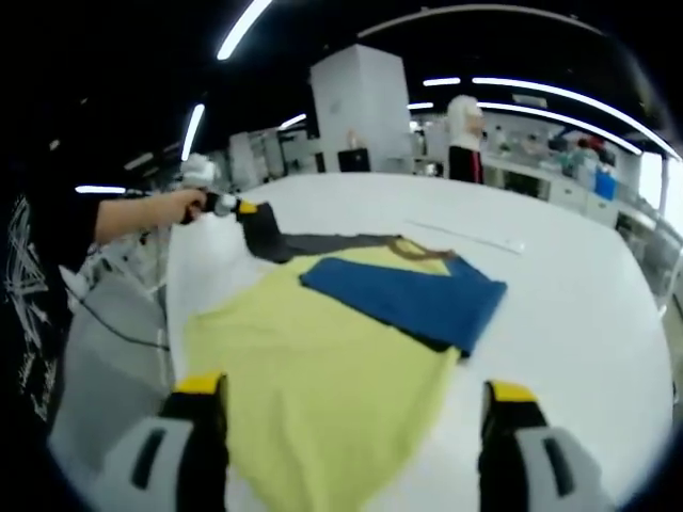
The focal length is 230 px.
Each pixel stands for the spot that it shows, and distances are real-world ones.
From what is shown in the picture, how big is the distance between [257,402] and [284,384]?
36 mm

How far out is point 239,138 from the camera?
13.892ft

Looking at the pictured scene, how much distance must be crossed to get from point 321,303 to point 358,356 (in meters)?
0.11

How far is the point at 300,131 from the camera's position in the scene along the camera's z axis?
15.696 feet

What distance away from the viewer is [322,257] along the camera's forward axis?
417 mm

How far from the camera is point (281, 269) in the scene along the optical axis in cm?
39.5

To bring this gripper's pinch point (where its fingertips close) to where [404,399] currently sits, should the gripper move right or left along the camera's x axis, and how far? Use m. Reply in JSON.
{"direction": "right", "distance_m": 0.038}

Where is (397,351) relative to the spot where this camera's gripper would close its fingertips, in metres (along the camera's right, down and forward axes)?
(0.039, 0.025, 0.099)

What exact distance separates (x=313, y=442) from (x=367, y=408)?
59mm

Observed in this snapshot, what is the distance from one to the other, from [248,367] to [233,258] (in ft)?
1.16

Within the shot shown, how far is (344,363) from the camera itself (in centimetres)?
22.4

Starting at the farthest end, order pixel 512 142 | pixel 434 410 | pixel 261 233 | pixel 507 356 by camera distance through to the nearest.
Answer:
1. pixel 512 142
2. pixel 261 233
3. pixel 507 356
4. pixel 434 410

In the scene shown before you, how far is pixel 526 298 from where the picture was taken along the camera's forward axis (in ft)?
0.84

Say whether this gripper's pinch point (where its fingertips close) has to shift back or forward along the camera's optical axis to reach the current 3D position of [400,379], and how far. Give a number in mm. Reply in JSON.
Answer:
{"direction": "forward", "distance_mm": 70}

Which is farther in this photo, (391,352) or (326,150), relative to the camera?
(326,150)

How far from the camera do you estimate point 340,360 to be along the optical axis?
0.750ft

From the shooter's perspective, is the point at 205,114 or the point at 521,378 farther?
the point at 205,114

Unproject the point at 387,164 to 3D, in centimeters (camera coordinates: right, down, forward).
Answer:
(51.0, -153.0, 275.9)

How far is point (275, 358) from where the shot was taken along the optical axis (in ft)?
0.78

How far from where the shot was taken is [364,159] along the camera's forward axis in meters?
2.58

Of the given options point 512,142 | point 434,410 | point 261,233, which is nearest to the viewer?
point 434,410

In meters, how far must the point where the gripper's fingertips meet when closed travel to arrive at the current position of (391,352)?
0.11

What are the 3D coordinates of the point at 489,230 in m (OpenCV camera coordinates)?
(0.326, -0.108, 0.447)

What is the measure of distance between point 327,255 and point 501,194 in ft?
2.54

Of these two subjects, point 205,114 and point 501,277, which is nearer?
point 501,277

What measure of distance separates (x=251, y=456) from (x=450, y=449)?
0.569 feet

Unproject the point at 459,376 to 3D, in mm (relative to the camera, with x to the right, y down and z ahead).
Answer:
(109, 99, 190)
